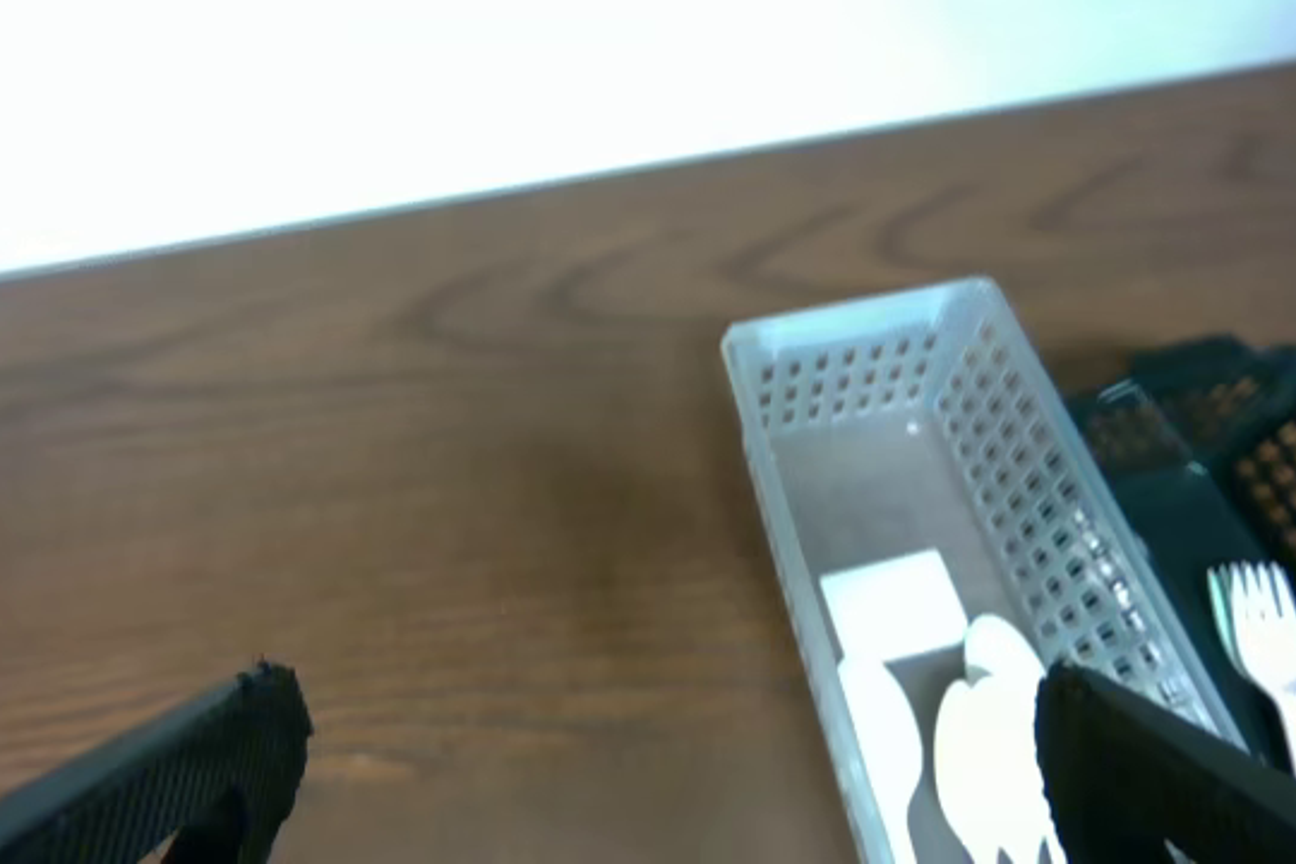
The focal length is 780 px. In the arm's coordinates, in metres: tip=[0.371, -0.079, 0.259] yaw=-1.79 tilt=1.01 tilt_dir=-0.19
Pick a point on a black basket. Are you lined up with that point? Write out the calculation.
Black basket: at (1261, 466)
Where the gripper would land if lowered straight down: (677, 852)
Gap right in the picture ≈ 0.271 m
Gap up in the picture ≈ 0.157 m
Picture right, in the arm's axes = (cos(yaw), sin(yaw)) = (cos(-1.79), sin(-1.79)) = (-0.217, -0.976)
Picture up, in the arm's axes = (-sin(yaw), cos(yaw)) = (0.976, -0.217)
Move = gap right × picture right + gap up × picture up = 0.271 × (-0.217, -0.976) + 0.157 × (0.976, -0.217) = (0.094, -0.299) m
New position = tip + move = (0.371, -0.079) + (0.094, -0.299) = (0.465, -0.378) m
Distance to move = √(0.094² + (-0.299)²) = 0.313 m
Lined up (within 0.02 m)? 0.313 ≥ 0.02, so no
